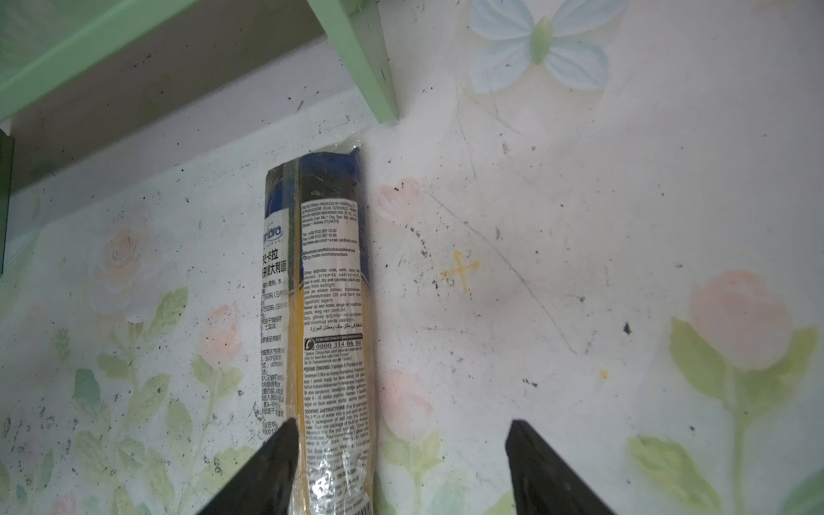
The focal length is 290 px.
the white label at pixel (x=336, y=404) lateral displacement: 4.1 cm left
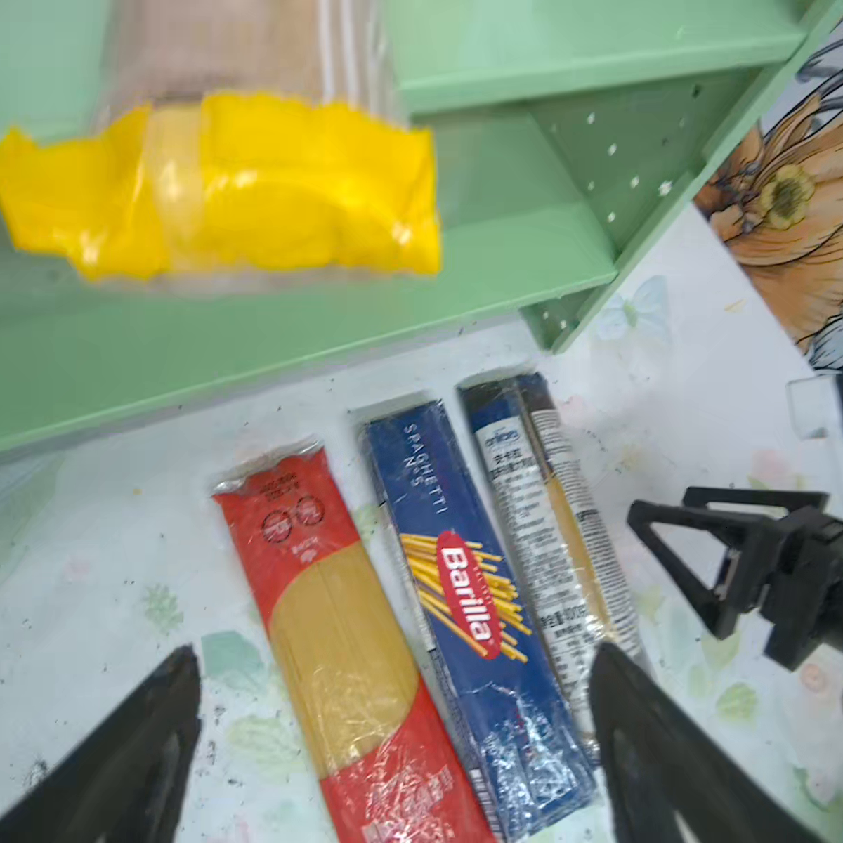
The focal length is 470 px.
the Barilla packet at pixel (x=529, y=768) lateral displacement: 8.1 cm right
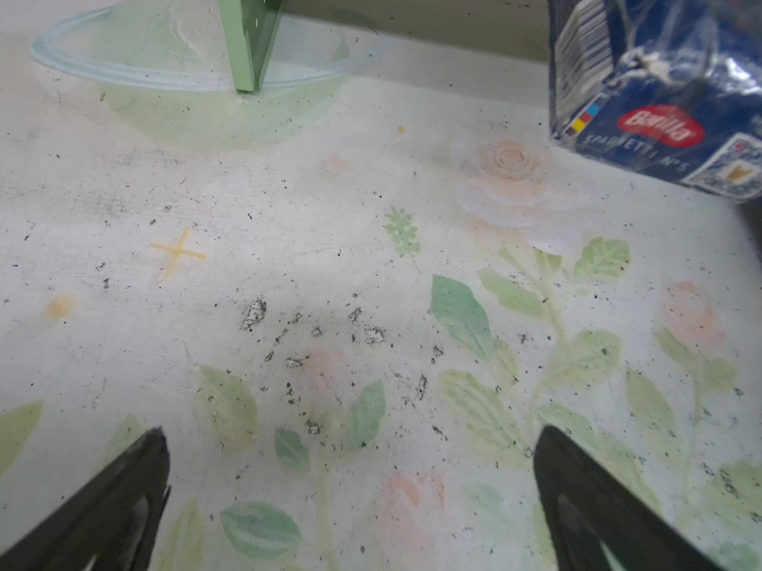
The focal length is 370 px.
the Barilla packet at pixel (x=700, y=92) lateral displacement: 9.4 cm right
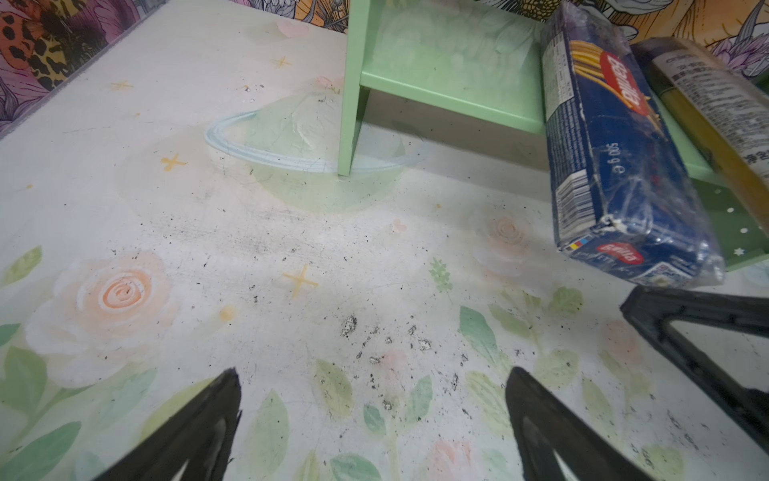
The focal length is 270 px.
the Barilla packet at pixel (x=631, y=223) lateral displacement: 12.8 cm right
